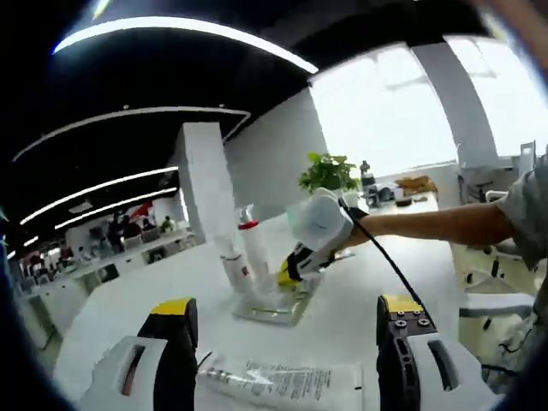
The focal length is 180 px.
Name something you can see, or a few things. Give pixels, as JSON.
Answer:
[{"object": "tube", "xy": [282, 384]}]

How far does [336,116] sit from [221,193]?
2.13 m

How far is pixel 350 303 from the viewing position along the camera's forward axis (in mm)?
227

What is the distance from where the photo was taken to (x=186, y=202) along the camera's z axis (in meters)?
2.86

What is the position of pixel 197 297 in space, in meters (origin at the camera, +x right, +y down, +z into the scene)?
(-0.196, 0.188, 0.356)

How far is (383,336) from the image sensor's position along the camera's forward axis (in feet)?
0.21

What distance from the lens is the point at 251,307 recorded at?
28.3 centimetres

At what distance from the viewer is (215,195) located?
2791 millimetres

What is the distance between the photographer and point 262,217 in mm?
3682

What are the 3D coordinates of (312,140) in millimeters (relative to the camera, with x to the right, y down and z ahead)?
(432, -1103, 2499)

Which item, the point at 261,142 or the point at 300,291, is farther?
the point at 261,142

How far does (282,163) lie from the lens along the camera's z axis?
2.99 meters

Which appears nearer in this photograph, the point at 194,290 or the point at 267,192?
the point at 194,290

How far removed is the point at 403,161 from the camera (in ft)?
5.66

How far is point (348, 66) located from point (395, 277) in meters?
2.73

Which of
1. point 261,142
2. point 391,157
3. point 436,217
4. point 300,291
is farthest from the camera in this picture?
point 261,142

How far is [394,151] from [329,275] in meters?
2.09

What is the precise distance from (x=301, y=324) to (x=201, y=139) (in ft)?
10.37
